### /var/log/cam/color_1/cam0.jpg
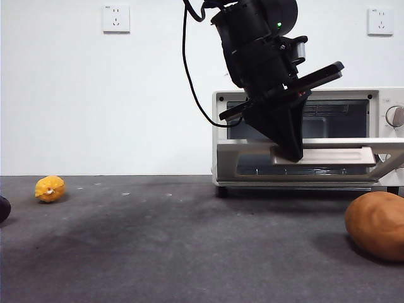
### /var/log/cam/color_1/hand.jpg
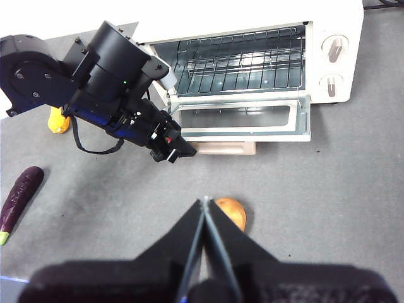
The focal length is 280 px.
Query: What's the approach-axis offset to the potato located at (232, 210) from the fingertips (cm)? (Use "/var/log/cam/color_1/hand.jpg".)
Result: 25.5
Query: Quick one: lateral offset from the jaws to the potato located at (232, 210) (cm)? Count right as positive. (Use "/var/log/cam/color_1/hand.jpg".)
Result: 4.0
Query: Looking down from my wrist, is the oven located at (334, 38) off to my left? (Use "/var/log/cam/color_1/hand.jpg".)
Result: no
